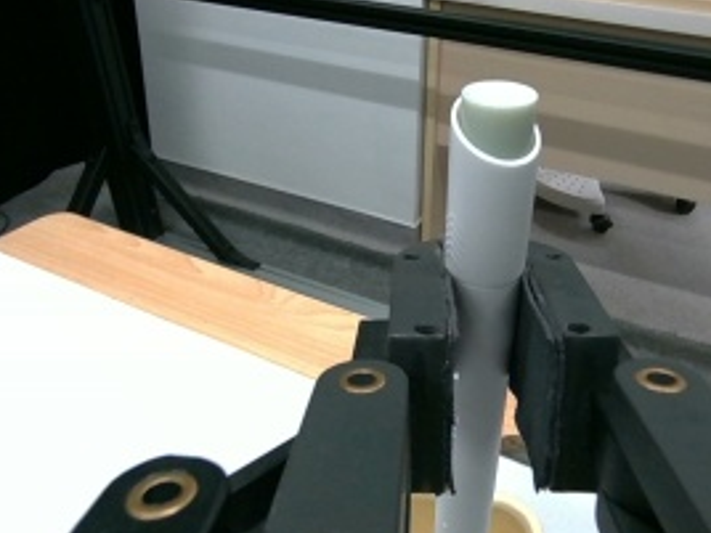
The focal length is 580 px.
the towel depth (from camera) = No towel in view.
